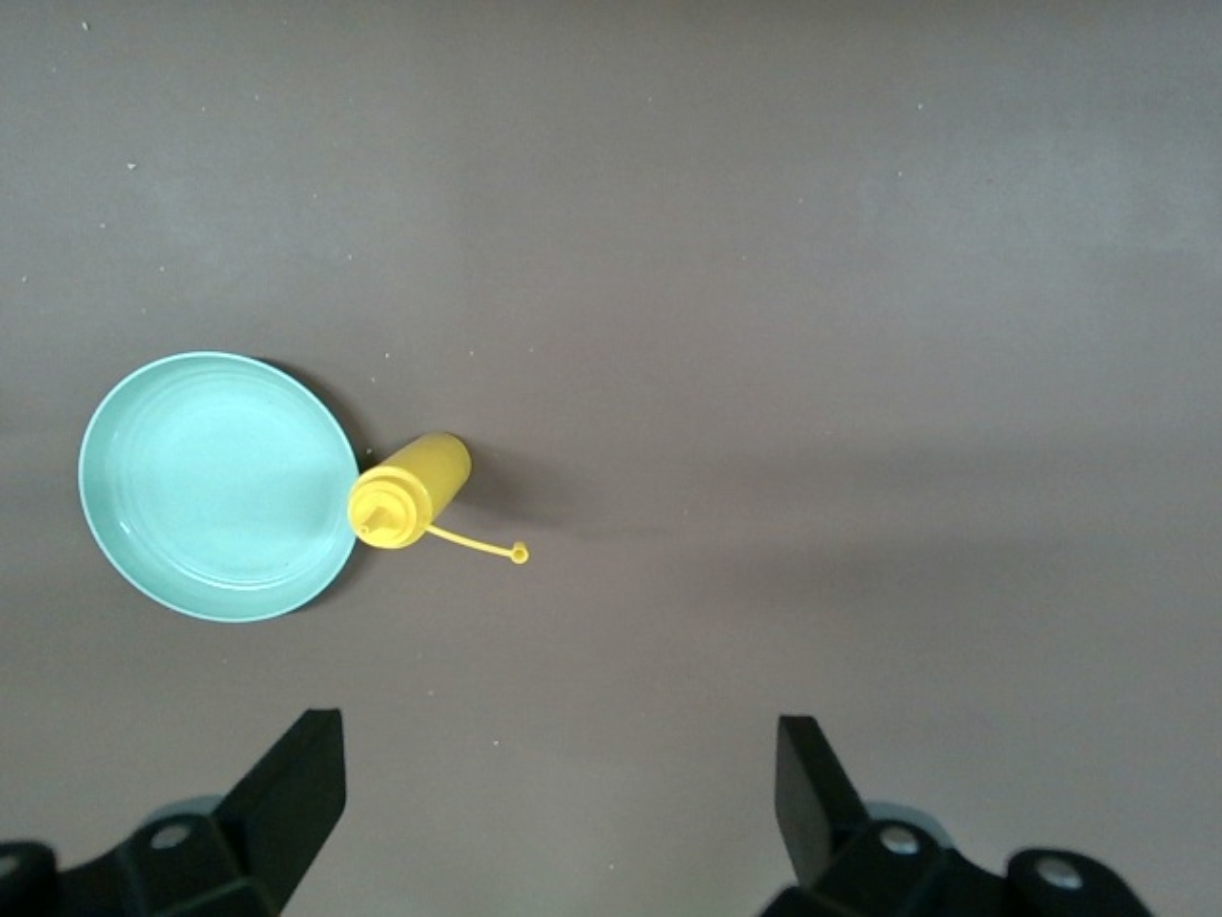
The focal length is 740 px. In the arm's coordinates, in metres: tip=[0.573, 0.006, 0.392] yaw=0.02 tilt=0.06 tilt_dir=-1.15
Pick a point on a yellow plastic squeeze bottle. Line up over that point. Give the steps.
Yellow plastic squeeze bottle: at (396, 501)
Going straight down, the gripper lands at: (584, 452)
Error right in the picture: about -0.102 m
Error up in the picture: about -0.002 m
Picture right, in the arm's axes = (cos(yaw), sin(yaw)) = (cos(0.02), sin(0.02)) = (1.000, 0.020)
Picture up, in the arm's axes = (-sin(yaw), cos(yaw)) = (-0.020, 1.000)
Move = error right * picture right + error up * picture up = -0.102 * (1.000, 0.020) + (-0.002) * (-0.020, 1.000) = (-0.102, -0.004) m
New position = tip + move = (0.573, 0.006) + (-0.102, -0.004) = (0.471, 0.002) m
Distance to move = sqrt((-0.102)^2 + (-0.004)^2) = 0.102 m
Lined up already (within 0.02 m)? 0.102 >= 0.02, so no
